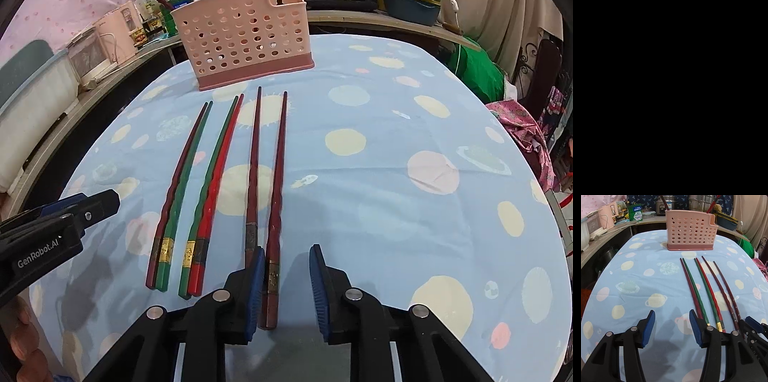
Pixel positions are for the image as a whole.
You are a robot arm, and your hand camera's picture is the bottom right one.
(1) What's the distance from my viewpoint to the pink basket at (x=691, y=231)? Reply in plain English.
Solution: 24 cm.
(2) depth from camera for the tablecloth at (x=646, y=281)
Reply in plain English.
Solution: 21 cm.
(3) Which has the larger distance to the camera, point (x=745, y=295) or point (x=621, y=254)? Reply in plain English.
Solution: Farther: point (x=621, y=254)
